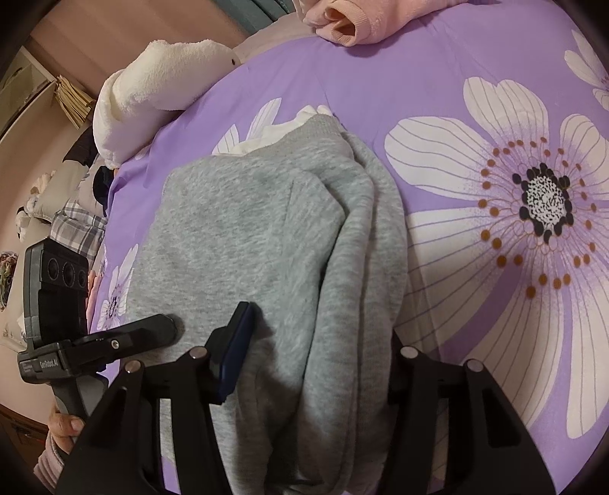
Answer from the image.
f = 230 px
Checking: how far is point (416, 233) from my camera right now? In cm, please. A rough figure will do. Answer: 11 cm.
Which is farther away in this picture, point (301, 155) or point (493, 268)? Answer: Point (301, 155).
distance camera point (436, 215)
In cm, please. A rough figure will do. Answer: 11 cm.
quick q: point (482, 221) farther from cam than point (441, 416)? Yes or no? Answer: Yes.
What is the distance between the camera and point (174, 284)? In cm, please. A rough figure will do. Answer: 13 cm.
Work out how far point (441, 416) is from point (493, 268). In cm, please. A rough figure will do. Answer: 7 cm.
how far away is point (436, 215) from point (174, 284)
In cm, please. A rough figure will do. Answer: 16 cm.
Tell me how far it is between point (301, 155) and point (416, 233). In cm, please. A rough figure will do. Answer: 7 cm.
